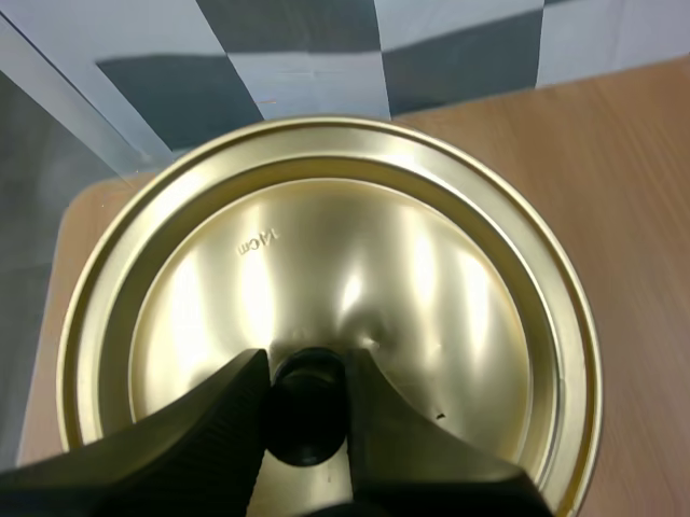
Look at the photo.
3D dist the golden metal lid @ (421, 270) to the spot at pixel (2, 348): 57.5 cm
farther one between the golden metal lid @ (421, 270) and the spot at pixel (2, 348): the spot at pixel (2, 348)
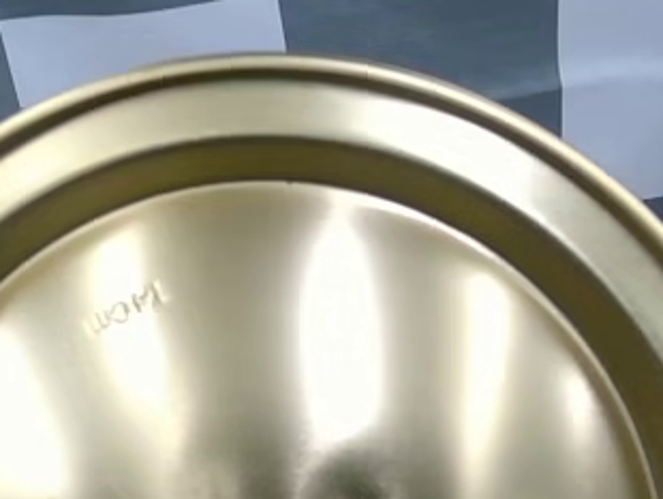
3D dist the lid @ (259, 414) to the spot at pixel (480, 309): 4.4 cm
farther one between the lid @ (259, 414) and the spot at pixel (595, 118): the spot at pixel (595, 118)
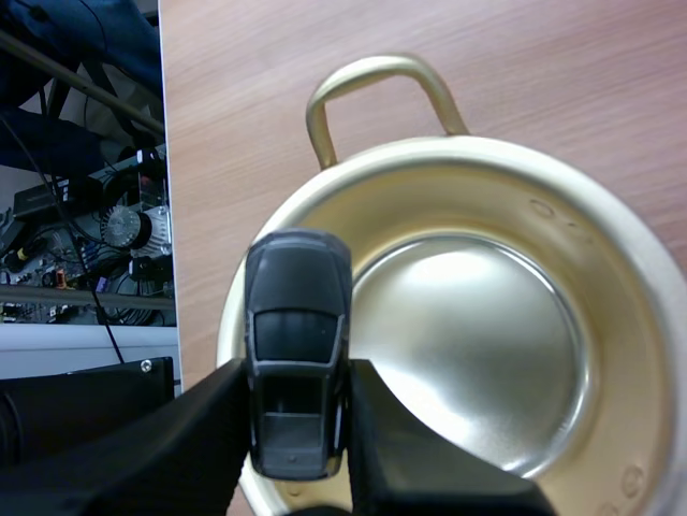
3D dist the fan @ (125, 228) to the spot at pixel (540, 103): 81.3 cm
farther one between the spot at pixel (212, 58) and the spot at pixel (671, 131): the spot at pixel (212, 58)
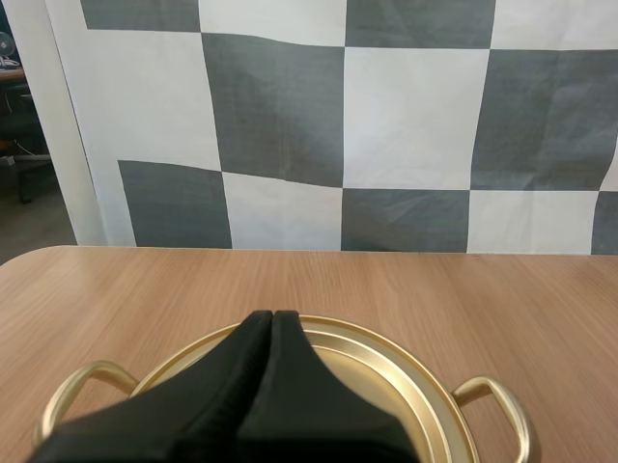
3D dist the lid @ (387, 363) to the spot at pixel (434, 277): 22.3 cm
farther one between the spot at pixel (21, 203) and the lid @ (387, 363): the spot at pixel (21, 203)
